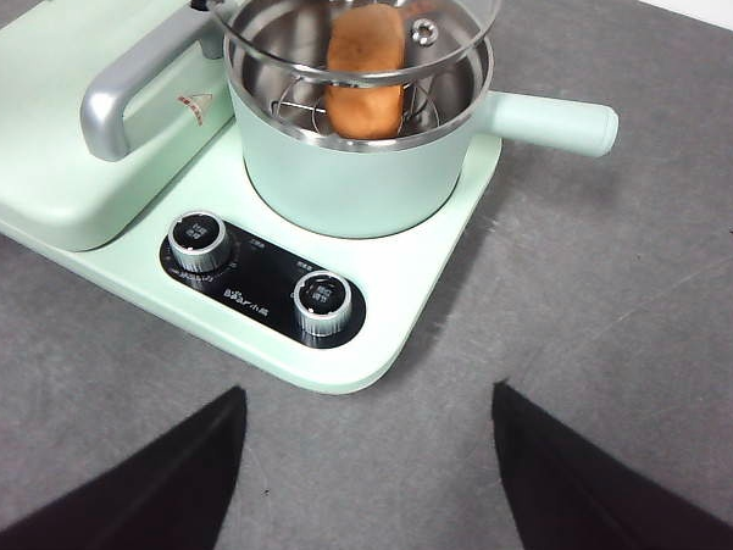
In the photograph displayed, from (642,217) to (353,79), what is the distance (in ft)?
0.965

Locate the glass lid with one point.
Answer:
(355, 28)

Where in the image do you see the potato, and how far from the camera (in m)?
(366, 110), 0.326 m

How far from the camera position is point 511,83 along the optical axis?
53.3 cm

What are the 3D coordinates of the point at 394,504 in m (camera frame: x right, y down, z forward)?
(0.016, 0.135, 0.325)

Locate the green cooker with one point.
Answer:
(390,304)

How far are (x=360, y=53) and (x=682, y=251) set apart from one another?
30.1cm

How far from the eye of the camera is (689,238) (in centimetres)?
44.5

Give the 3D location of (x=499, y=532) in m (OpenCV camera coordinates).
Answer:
(0.077, 0.149, 0.321)

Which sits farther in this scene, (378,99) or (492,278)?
(492,278)

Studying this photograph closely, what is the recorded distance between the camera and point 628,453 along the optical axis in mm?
350

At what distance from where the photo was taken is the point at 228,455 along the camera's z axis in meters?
0.109

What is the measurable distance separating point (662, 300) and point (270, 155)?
0.305 meters

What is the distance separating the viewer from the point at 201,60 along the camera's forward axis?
14.71 inches

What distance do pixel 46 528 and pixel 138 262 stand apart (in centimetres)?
28.4

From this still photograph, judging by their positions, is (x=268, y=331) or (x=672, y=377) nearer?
(x=268, y=331)

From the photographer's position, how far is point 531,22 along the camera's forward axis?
58.8 cm

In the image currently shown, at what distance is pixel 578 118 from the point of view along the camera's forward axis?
33.4cm

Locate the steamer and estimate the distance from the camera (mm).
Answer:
[355,162], 294 mm

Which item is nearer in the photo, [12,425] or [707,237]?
[12,425]

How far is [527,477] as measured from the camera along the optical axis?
10.0cm
